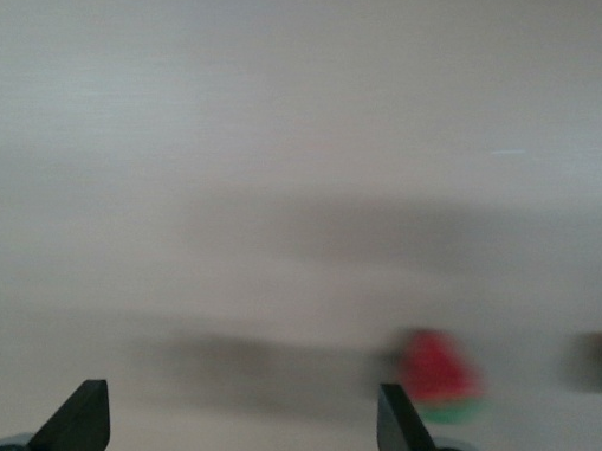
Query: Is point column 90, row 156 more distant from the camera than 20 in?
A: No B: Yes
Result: A: No
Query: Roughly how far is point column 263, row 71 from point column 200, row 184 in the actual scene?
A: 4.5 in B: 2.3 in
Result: B: 2.3 in
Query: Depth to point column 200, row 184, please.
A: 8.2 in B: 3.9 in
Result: A: 8.2 in
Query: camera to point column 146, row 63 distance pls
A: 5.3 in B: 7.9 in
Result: B: 7.9 in
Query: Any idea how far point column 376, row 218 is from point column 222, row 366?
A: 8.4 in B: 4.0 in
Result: B: 4.0 in
